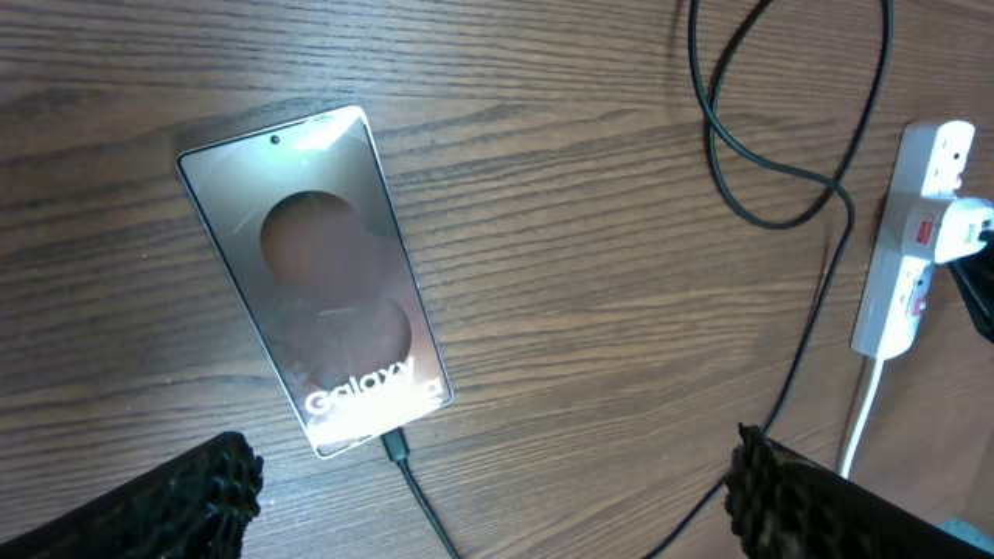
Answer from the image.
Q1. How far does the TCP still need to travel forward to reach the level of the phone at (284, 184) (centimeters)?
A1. 14.1 centimeters.

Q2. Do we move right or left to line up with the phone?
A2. Left, no doubt.

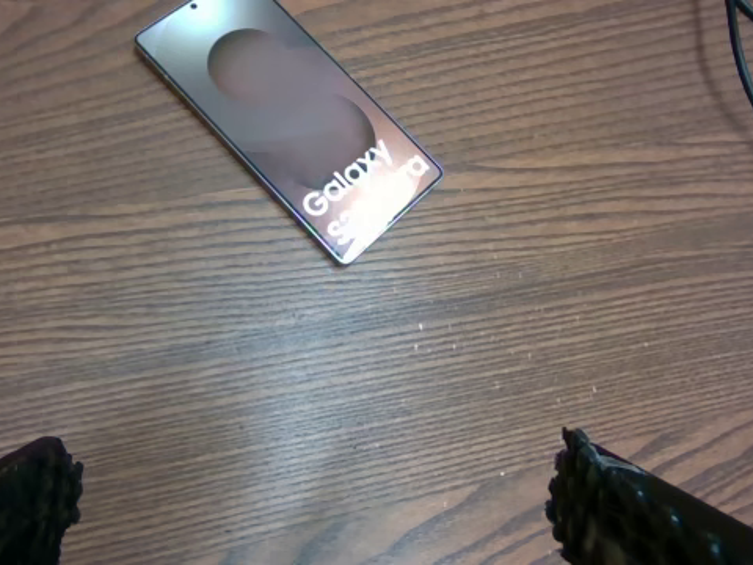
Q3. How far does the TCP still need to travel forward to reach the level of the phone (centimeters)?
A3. 20.8 centimeters.

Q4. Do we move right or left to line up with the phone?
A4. Left, no doubt.

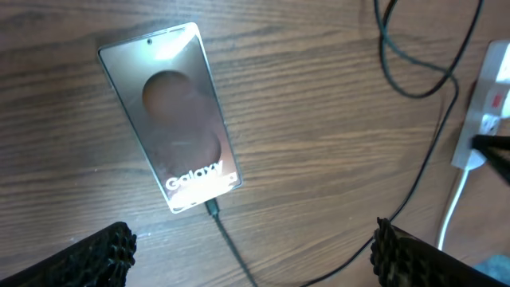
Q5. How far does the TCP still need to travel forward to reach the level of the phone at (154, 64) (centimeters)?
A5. 14.3 centimeters.

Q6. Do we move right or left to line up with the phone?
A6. Left, no doubt.

